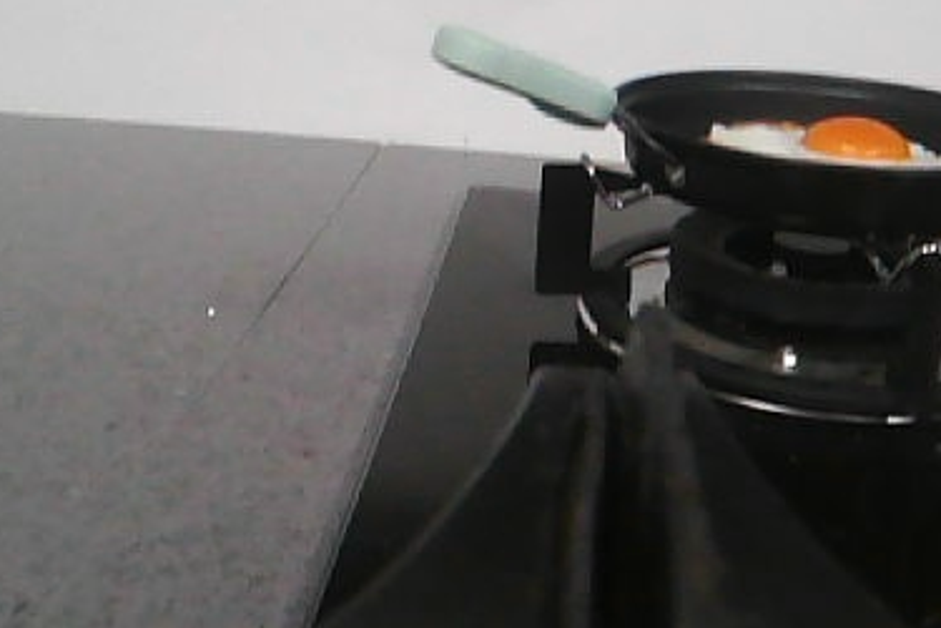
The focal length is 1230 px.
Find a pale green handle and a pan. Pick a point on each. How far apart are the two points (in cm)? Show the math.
Pale green handle: pixel (560, 91), depth ≈ 38.9 cm
Pan: pixel (766, 94), depth ≈ 53.5 cm
Offset across the image ≈ 8.2 cm
Depth offset = 53.5 - 38.9 = 14.6 cm
Total distance = √(offset across the image² + depth offset²) = √(8.2² + 14.6²) = 16.7 cm
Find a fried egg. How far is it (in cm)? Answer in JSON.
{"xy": [834, 141], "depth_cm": 46.9}
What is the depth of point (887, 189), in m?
0.389
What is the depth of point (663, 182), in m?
0.425
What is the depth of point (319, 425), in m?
0.384
